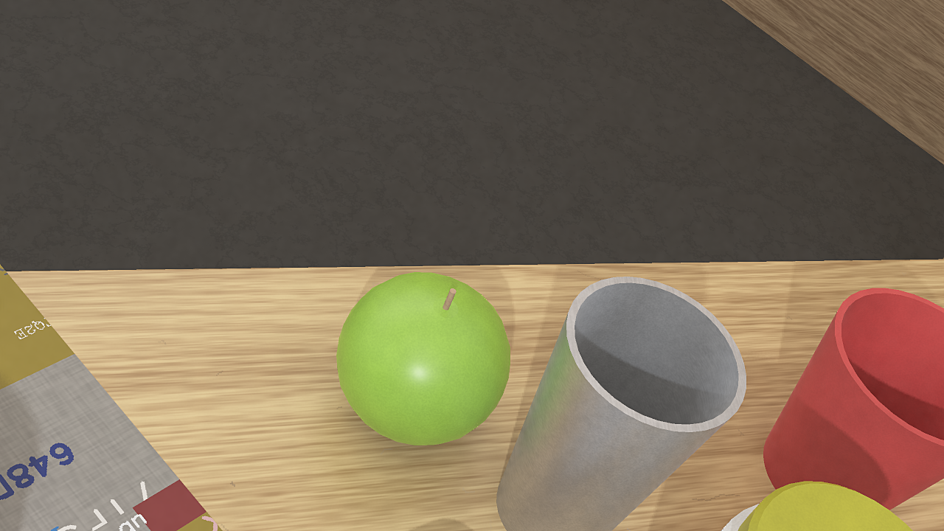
[request] What's the depth of the cup seen at (851,419) in this frame? Don't use digits.
[reply] Forty-five centimetres.
[request] I need to know which is nearer the camera, the spot at pixel (122,46) or the spot at pixel (397,332).
[reply] The spot at pixel (397,332).
[request] So which is further, the spot at pixel (664,232) or the spot at pixel (762,493)?
[reply] The spot at pixel (664,232).
